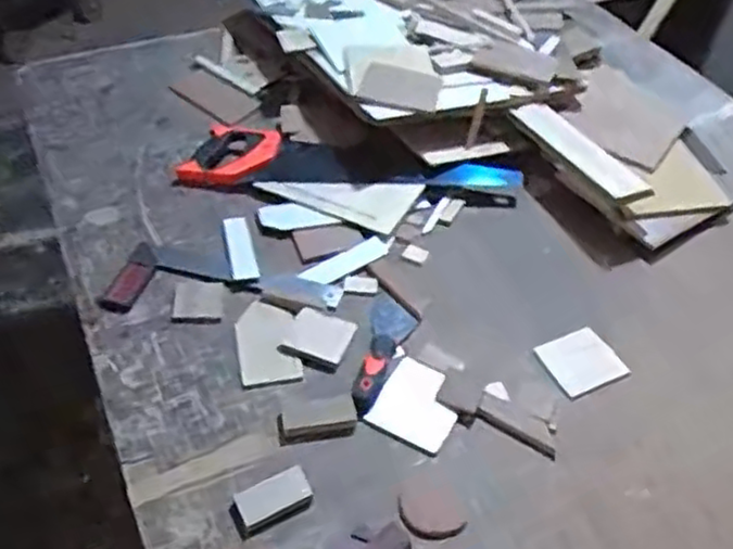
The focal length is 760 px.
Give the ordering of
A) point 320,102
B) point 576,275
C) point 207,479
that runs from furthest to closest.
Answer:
1. point 320,102
2. point 576,275
3. point 207,479

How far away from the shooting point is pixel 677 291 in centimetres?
110.5

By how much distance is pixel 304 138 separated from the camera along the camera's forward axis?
1210mm

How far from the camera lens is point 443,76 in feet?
3.894

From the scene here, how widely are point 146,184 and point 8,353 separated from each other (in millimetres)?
964

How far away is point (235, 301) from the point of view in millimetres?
1000

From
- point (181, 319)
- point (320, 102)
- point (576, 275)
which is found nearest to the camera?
point (181, 319)

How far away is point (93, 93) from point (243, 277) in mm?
504

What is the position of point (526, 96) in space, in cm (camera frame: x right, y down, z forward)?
(25.4, -28.4, 121.0)

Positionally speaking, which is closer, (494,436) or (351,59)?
(494,436)

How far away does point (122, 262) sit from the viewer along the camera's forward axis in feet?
3.401

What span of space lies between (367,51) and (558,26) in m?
0.451

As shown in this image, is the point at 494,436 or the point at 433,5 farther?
the point at 433,5

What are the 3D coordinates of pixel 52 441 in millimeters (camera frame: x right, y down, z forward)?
(-749, 398, 1782)

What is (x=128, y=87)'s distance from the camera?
128.6 centimetres

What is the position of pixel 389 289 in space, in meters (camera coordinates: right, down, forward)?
(0.031, 0.020, 1.033)

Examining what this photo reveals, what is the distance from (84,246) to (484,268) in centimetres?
57.9

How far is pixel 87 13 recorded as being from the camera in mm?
2609

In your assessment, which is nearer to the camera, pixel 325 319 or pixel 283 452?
pixel 283 452

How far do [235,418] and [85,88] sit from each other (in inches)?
27.58

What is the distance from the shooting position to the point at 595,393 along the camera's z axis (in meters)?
0.944

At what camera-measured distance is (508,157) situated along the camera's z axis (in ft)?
3.917

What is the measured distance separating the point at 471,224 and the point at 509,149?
0.465 feet
